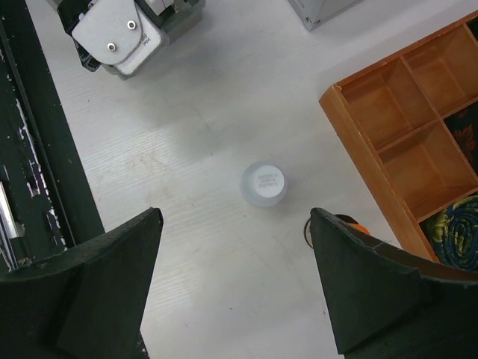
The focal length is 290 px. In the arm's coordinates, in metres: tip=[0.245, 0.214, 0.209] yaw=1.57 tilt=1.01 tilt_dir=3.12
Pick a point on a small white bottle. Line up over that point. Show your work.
Small white bottle: at (263, 182)
Where the gripper would land: (231, 215)
Error right in the picture ≈ 0.026 m
Error up in the picture ≈ 0.028 m
Picture right, in the arm's axes = (cos(yaw), sin(yaw)) = (cos(1.57), sin(1.57)) = (0.001, 1.000)
Picture up, in the arm's axes = (-sin(yaw), cos(yaw)) = (-1.000, 0.001)
Move = error right * picture right + error up * picture up = 0.026 * (0.001, 1.000) + 0.028 * (-1.000, 0.001) = (-0.028, 0.026) m
New position = tip + move = (0.245, 0.214) + (-0.028, 0.026) = (0.217, 0.240) m
Length of the move = sqrt((-0.028)^2 + 0.026^2) = 0.038 m
Lined up before the move (within 0.02 m)? 0.038 >= 0.02, so no
